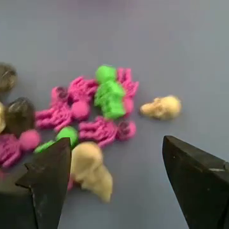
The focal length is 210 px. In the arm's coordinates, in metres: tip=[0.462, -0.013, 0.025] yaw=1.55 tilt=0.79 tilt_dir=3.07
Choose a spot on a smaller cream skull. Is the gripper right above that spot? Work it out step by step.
Smaller cream skull: pixel (161, 106)
Spot straight below the gripper: (111, 158)
Error right in the image ≈ 0.032 m
Error up in the image ≈ 0.031 m
Image right, in the arm's axes = (cos(yaw), sin(yaw)) = (cos(1.55), sin(1.55)) = (0.021, 1.000)
Image up, in the arm's axes = (-sin(yaw), cos(yaw)) = (-1.000, 0.021)
Move = error right × image right + error up × image up = 0.032 × (0.021, 1.000) + 0.031 × (-1.000, 0.021) = (-0.030, 0.033) m
New position = tip + move = (0.462, -0.013) + (-0.030, 0.033) = (0.432, 0.020) m
Length of the move = √((-0.030)² + 0.033²) = 0.045 m
Lined up (within 0.02 m)? 0.045 ≥ 0.02, so no
